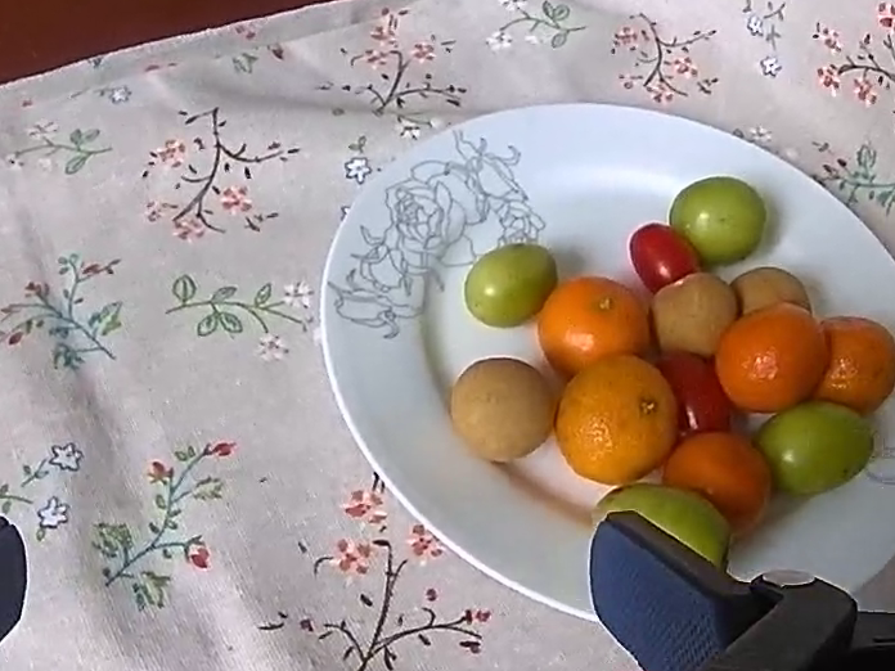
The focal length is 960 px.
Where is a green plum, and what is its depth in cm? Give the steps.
Pixel: (512, 280)
Edge pixels: (464, 300), (556, 269)
Span in pixels = √((556 - 464)² + (300 - 269)²) = 97 px
True span ≈ 3.0 cm
Distance from the camera = focal length × true span / span in pixels = 960 × 3.0 / 97 = 29.7 cm
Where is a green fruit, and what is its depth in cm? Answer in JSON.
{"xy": [819, 442], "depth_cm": 23.8}
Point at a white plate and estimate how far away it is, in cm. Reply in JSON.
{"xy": [569, 176], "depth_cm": 33.6}
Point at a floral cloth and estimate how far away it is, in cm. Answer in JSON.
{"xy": [40, 304], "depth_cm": 30.3}
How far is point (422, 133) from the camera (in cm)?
34.3
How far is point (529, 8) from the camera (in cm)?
39.0
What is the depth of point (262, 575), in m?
0.245
